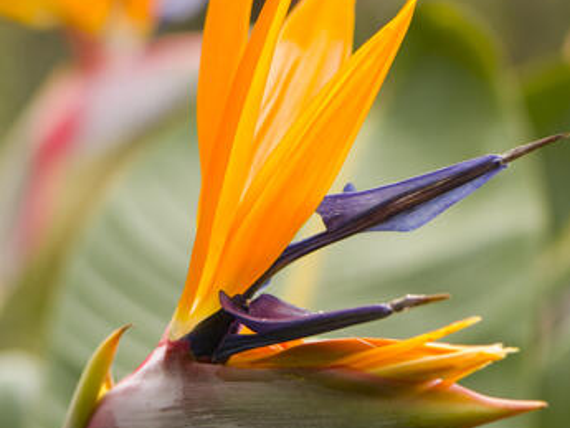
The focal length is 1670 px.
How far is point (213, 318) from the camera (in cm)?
52.0
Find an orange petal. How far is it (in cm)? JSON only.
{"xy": [233, 147], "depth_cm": 51.6}
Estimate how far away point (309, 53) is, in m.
0.565
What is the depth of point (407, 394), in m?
0.491
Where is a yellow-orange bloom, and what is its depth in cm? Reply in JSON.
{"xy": [296, 161], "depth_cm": 51.4}
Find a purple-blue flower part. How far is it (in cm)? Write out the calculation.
Position in the image: (298, 319)
Edge pixels: (223, 337), (445, 296)
Size in the image = √((445 - 223)² + (337 - 296)²) = 226 px
Actual size ≈ 6.8 cm
Distance from the camera = focal length · actual size / size in the image = 1670 · 6.8 / 226 = 50.2 cm
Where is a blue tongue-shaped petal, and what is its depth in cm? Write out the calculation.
Position in the image: (399, 204)
Edge pixels: (247, 290), (567, 134)
Size in the image = √((567 - 247)² + (290 - 134)²) = 356 px
Actual size ≈ 10.8 cm
Distance from the camera = focal length · actual size / size in the image = 1670 · 10.8 / 356 = 50.7 cm
